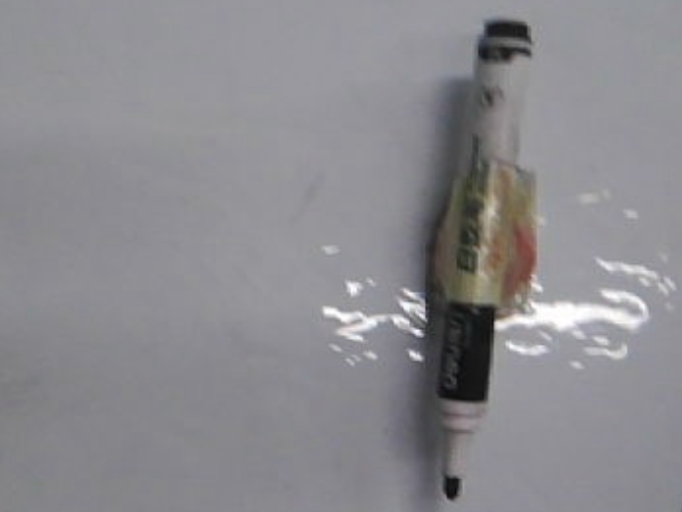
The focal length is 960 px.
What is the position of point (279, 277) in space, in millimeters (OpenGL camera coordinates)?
(-18, -6, -287)

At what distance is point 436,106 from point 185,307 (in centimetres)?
9.6

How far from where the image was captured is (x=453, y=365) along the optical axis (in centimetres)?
26.9

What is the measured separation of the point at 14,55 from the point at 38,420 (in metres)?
0.106

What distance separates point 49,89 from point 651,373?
19.9 centimetres

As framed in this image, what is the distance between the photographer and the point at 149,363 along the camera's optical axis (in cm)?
28.4

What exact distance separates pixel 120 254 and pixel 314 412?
7.4 centimetres

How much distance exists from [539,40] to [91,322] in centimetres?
15.8

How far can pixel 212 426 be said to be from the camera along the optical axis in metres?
0.285

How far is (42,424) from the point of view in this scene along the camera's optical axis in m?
0.282

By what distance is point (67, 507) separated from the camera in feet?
0.926

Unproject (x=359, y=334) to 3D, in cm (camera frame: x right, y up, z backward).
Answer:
(0.6, -2.4, -28.9)

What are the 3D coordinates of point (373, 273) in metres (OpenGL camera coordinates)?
(0.010, -0.005, -0.289)

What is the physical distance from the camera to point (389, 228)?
0.290m

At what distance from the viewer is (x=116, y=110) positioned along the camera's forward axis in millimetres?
284

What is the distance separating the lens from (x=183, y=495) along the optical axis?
0.285 m

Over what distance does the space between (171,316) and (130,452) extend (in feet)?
0.136

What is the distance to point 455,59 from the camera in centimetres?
29.1
